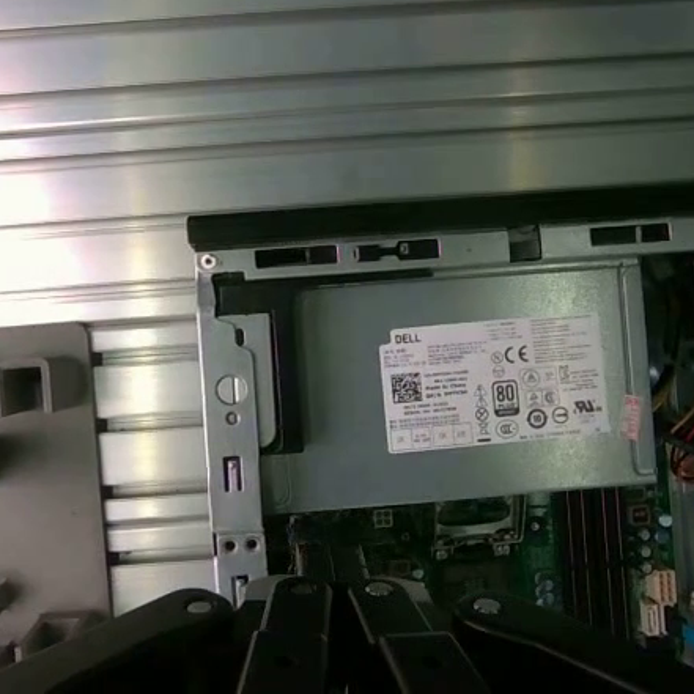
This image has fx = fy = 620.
<question>How much does the power supply box @ (474, 387) measure along its longest side? (in mm)</question>
<answer>The estimate for the length of the power supply box @ (474, 387) is 120 mm.</answer>
<question>Does the power supply box @ (474, 387) have a width larger than 50 mm? Write 1 for yes and 0 for no.</question>
<answer>1</answer>
<question>distance from camera to the power supply box @ (474, 387)? (in mm)</question>
<answer>The power supply box @ (474, 387) is at a depth of 213 mm.</answer>
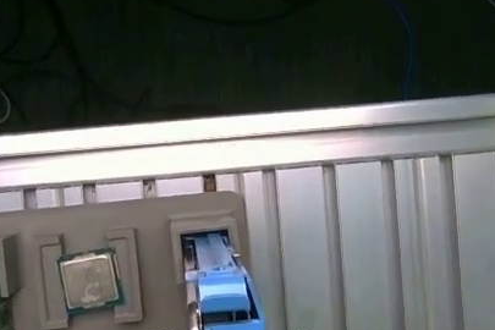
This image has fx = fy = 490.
<question>distance from camera to the ribbed metal table @ (407, 235)? (in mm)</question>
<answer>The ribbed metal table @ (407, 235) is at a depth of 321 mm.</answer>
